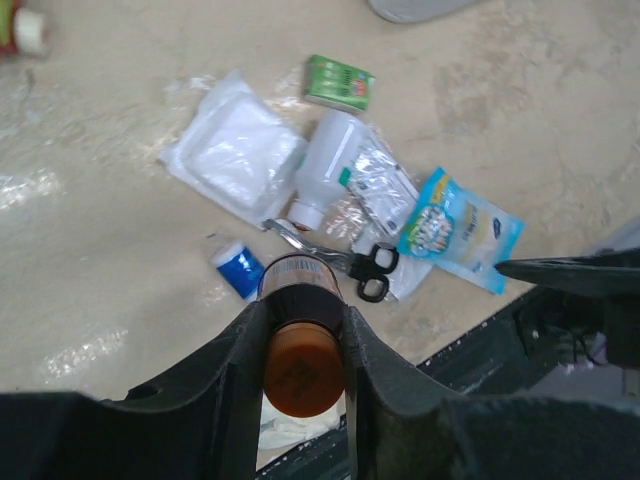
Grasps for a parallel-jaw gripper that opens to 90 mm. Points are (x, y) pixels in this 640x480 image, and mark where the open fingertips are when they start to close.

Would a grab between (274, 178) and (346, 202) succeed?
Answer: Yes

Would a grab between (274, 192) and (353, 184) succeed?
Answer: Yes

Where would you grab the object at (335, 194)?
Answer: [[295, 127], [339, 205]]

